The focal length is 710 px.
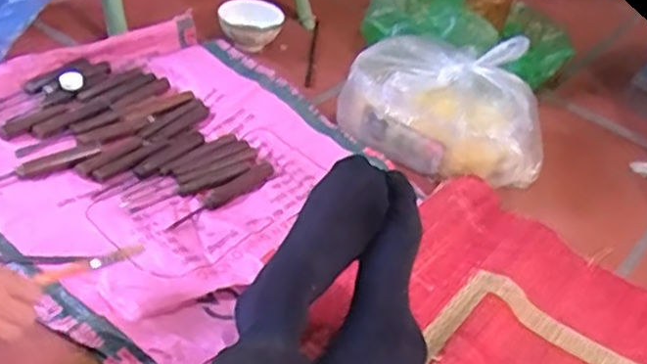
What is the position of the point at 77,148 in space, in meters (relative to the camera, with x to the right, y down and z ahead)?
(-0.316, -0.043, 0.913)

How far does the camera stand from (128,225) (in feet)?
2.72

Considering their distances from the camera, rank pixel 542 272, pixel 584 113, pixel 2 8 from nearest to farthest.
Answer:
pixel 542 272, pixel 2 8, pixel 584 113

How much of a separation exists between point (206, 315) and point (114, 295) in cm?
9.8

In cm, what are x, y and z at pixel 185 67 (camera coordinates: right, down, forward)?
(-20.8, -17.4, 107.1)

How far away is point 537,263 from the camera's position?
34.33 inches

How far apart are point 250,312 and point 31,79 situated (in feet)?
1.85

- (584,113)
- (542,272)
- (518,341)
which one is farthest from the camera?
(584,113)

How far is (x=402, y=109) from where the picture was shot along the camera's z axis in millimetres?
908

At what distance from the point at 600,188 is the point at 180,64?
2.123ft

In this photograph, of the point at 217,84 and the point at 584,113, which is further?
the point at 584,113

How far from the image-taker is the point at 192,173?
3.003 feet

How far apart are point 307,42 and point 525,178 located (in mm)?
442

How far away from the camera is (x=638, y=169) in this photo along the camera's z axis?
41.21 inches

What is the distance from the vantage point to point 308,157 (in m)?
0.95

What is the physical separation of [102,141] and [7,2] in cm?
23.2

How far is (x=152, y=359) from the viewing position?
0.69 m

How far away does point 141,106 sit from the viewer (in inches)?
39.48

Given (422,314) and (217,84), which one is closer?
(422,314)

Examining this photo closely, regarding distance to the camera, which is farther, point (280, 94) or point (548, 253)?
point (280, 94)

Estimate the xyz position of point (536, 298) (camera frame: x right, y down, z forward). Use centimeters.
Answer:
(24.7, 13.6, 82.1)

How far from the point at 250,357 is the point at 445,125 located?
432 mm

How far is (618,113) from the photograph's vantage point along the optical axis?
46.65 inches
